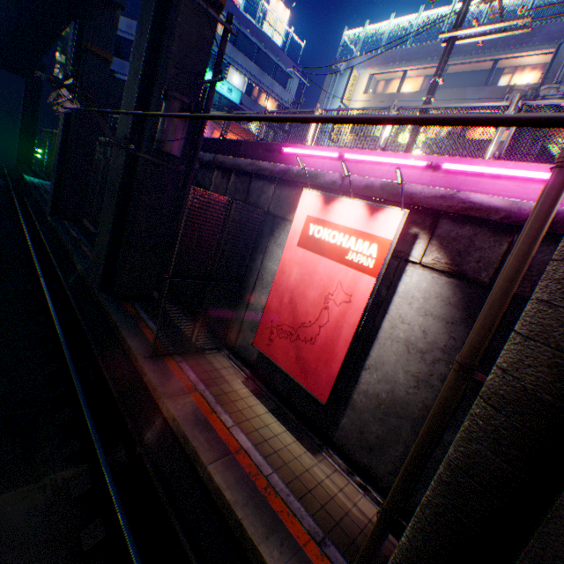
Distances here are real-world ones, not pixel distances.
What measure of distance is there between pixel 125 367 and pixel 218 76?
9281 millimetres

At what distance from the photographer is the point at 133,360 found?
26.7ft

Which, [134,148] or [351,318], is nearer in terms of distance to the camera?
[351,318]

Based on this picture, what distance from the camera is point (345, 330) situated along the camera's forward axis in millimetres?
5938

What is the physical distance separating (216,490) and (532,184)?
25.5 feet

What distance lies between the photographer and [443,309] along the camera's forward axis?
533 centimetres

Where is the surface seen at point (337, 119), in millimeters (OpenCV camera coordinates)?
(272, -789, 1369)

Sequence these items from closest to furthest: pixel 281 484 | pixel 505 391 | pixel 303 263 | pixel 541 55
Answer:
pixel 505 391 → pixel 281 484 → pixel 303 263 → pixel 541 55

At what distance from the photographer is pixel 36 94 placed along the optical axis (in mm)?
43188

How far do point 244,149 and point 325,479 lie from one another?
1027 cm

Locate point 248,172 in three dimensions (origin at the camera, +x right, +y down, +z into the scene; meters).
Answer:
(-1.11, -3.60, 9.27)

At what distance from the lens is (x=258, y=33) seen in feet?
93.2

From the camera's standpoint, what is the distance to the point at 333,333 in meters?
6.14

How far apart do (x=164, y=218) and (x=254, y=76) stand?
26946 mm

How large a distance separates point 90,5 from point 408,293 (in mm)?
24802

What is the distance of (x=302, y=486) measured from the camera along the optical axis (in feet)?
18.5

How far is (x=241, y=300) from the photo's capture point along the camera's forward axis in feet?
30.7

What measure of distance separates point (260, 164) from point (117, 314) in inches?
276

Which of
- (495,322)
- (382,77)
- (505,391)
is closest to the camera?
(505,391)

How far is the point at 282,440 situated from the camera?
21.8 feet

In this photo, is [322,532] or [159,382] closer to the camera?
[322,532]

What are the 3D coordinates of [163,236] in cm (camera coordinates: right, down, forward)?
(-466, -179, 1109)

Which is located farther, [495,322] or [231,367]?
[231,367]
